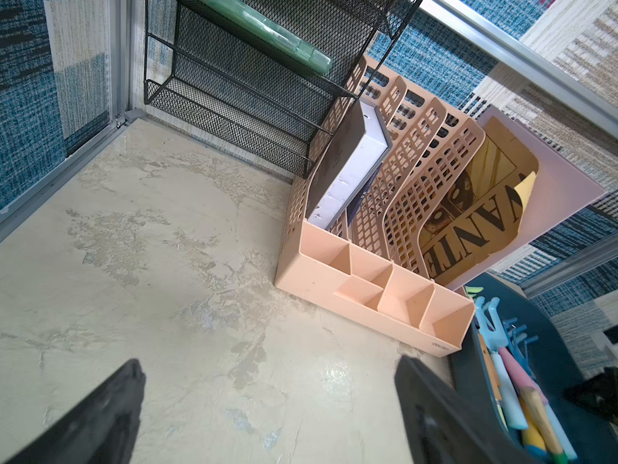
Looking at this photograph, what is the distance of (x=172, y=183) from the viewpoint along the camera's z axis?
44.1cm

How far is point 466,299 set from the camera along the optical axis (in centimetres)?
46.3

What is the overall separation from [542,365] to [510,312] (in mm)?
108

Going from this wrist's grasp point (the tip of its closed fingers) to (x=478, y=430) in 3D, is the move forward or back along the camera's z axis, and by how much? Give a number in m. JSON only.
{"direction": "back", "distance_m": 0.026}

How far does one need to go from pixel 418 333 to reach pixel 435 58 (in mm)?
445

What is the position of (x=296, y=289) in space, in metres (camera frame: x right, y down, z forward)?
(-0.022, 0.082, 0.406)

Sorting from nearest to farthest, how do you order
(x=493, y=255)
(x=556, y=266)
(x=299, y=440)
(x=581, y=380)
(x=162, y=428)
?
(x=162, y=428), (x=299, y=440), (x=493, y=255), (x=581, y=380), (x=556, y=266)

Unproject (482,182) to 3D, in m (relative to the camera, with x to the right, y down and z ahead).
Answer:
(0.279, -0.077, 0.466)

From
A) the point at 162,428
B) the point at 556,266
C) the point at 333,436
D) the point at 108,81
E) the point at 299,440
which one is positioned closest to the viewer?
the point at 162,428

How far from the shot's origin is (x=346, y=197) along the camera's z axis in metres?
0.46

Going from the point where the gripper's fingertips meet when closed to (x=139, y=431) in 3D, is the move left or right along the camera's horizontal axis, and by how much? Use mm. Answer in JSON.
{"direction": "left", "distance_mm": 149}

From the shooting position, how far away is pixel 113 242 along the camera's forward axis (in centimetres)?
32.7

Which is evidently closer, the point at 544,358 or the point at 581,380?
the point at 581,380

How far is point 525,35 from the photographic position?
1.530ft

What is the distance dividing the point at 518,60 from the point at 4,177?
2.611 feet

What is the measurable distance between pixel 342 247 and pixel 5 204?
0.50 meters

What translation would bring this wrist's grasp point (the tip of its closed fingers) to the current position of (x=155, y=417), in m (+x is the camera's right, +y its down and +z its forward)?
(-0.141, 0.125, 0.150)

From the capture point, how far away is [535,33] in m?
0.47

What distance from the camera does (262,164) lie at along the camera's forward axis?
0.59 metres

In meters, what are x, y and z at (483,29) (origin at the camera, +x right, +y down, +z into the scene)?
(0.267, -0.296, 0.437)

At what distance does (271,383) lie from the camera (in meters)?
0.32

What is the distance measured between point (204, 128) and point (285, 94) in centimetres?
18.3

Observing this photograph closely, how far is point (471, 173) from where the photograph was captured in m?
0.49

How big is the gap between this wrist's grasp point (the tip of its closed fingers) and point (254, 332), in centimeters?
27.5

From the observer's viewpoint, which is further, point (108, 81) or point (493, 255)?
point (108, 81)

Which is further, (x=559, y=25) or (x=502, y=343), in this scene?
(x=502, y=343)

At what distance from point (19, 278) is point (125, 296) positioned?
10.9cm
